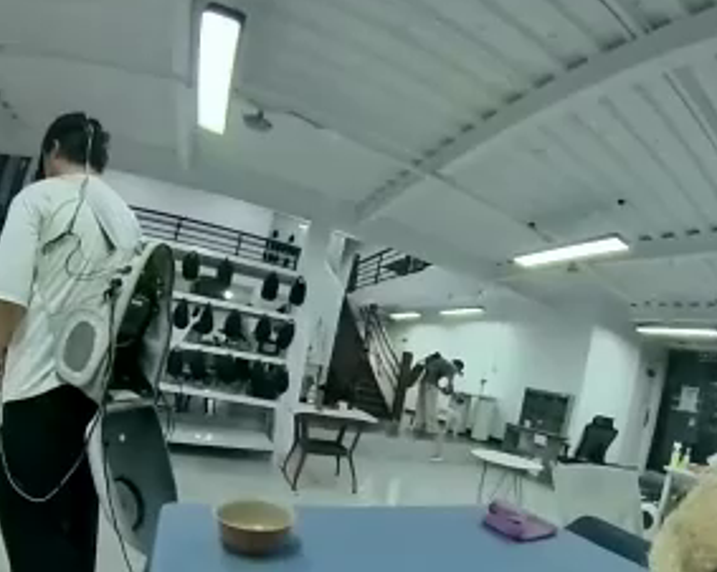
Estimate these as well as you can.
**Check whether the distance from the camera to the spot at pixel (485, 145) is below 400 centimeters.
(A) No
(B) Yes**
B

